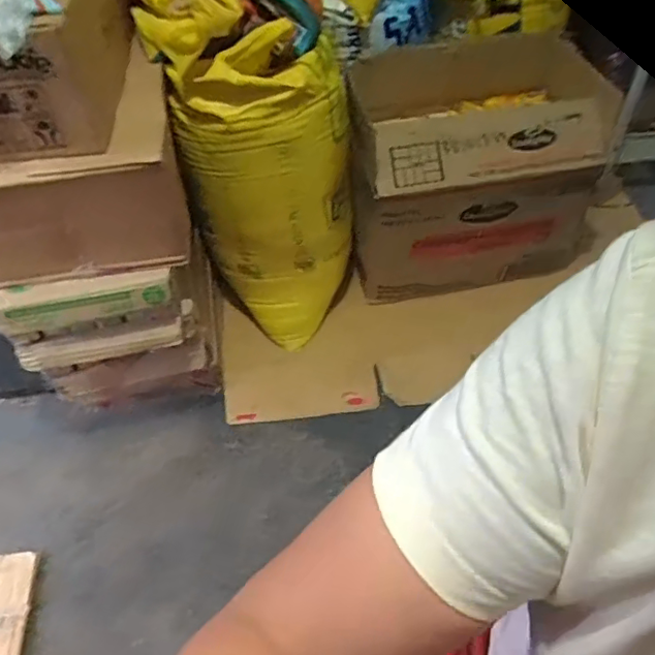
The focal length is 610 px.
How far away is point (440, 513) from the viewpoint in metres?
0.212

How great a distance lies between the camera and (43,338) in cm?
84.0

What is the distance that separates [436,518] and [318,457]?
2.526 feet

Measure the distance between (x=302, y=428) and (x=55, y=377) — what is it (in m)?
0.385

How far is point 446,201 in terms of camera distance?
3.146 feet

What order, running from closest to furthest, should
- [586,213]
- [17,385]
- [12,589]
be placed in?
1. [12,589]
2. [17,385]
3. [586,213]

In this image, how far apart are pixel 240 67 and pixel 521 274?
2.152 feet

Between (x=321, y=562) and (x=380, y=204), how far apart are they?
2.507 feet

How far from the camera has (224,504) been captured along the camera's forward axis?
37.12 inches

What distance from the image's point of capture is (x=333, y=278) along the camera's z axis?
106.1 cm

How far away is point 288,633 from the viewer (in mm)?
234

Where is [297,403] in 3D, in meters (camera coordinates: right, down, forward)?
(-0.057, 0.141, 1.124)

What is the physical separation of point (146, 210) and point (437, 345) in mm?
574

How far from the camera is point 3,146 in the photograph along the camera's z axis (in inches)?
26.22

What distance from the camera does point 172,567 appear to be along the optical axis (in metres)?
0.907

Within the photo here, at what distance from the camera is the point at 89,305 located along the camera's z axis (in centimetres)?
80.0

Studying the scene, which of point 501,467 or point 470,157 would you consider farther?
point 470,157

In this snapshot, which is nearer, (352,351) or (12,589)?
(12,589)

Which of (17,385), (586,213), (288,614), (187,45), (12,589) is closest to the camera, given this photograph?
(288,614)

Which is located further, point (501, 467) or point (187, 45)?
point (187, 45)

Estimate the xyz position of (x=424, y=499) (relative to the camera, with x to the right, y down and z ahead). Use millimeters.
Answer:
(35, 62, 220)

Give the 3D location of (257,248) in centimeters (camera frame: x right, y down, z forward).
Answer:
(-11.2, -12.7, 97.4)

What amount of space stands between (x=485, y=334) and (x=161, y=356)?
565 mm
